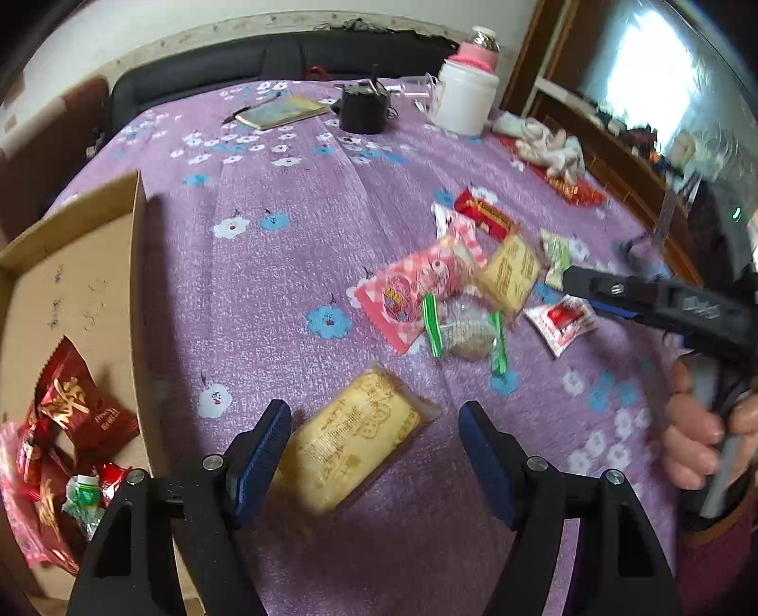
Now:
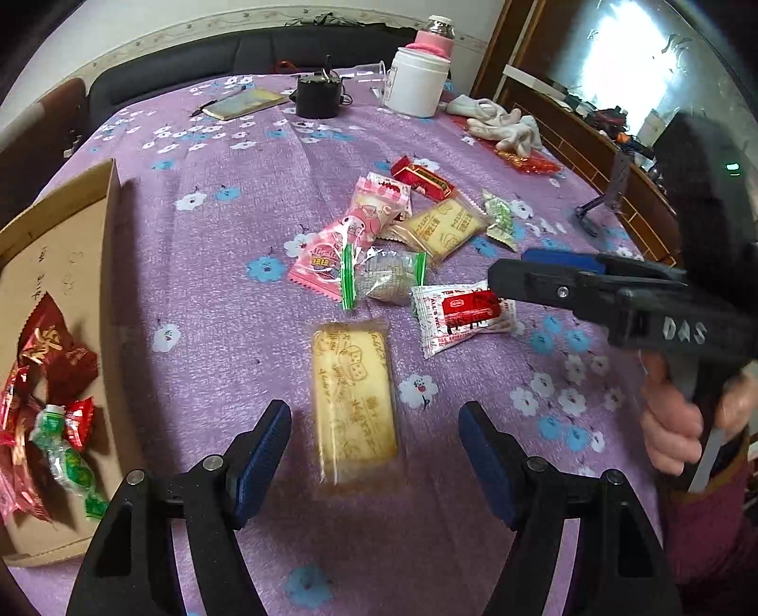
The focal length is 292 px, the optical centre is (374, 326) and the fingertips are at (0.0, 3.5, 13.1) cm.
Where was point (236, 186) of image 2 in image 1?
[283, 212]
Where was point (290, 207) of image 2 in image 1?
[349, 243]
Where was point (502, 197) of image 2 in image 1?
[561, 237]
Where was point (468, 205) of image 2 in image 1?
[530, 247]
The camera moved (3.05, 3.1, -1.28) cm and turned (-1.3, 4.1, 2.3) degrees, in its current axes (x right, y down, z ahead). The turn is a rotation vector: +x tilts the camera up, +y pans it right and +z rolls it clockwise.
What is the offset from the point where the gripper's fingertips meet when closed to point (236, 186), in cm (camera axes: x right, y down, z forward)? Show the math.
In image 1: (283, 212)
Lens distortion: too large to triangulate
Estimated depth: about 20.2 cm
Right of the camera: about -11.5 cm
Down from the camera: about -11.6 cm
From the fingertips = (right, down, depth) - fingertips = (-11.5, -11.6, 20.2) - (0.0, 3.5, 13.1) = (-11.5, -15.1, 7.1) cm
Between the fingers? no
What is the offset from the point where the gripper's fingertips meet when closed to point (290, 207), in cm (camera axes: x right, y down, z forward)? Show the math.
In image 1: (349, 243)
Lens distortion: too large to triangulate
Estimated depth: about 19.9 cm
Right of the camera: about -6.3 cm
Down from the camera: about -8.9 cm
From the fingertips = (right, down, depth) - fingertips = (-6.3, -8.9, 19.9) - (0.0, 3.5, 13.1) = (-6.3, -12.4, 6.8) cm
Between the fingers? no
